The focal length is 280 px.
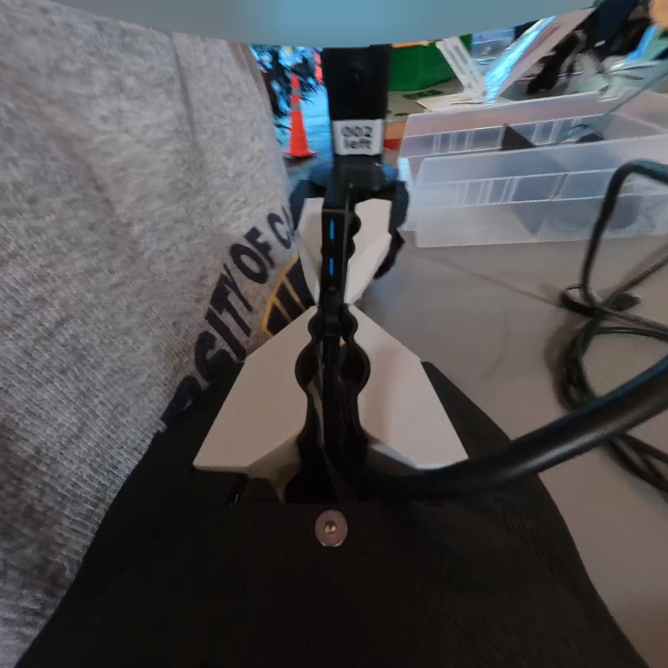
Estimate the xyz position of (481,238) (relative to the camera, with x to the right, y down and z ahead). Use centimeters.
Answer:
(17.5, -11.3, 33.2)

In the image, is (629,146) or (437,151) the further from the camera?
(437,151)

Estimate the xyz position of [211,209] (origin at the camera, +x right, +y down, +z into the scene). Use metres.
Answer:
(-0.047, -0.048, 0.108)

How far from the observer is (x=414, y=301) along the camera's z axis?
283 millimetres

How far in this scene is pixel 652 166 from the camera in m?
0.246

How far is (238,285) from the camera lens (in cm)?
11.9

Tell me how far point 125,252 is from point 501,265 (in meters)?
0.338

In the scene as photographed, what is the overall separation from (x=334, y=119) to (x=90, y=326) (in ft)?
0.735

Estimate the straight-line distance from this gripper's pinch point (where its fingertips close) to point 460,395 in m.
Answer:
0.086

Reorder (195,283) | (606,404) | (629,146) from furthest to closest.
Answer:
(629,146) → (195,283) → (606,404)

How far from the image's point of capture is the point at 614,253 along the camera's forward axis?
29.9 cm

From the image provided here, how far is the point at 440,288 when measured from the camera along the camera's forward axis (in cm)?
29.2

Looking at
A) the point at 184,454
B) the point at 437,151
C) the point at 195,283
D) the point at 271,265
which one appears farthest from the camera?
the point at 437,151

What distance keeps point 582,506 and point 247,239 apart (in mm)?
226

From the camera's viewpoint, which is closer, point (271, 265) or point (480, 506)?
point (480, 506)

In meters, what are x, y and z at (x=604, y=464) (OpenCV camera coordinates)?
(0.161, 0.078, 0.167)

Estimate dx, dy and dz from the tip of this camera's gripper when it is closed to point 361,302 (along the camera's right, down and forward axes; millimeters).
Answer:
(29, -19, 140)

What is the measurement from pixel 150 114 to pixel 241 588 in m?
0.118

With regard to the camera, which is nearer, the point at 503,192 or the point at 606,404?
the point at 606,404

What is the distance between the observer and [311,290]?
16.6 centimetres

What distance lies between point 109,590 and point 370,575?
0.140 feet

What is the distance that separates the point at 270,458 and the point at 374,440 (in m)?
0.026

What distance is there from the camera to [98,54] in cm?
7.0

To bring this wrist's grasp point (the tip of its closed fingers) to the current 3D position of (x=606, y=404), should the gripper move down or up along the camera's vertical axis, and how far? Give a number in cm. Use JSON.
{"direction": "down", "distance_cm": 2.5}

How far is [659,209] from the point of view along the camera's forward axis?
287mm

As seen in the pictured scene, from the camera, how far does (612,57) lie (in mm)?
839

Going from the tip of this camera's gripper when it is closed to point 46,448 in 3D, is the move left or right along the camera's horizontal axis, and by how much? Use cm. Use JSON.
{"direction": "left", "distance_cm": 5.8}
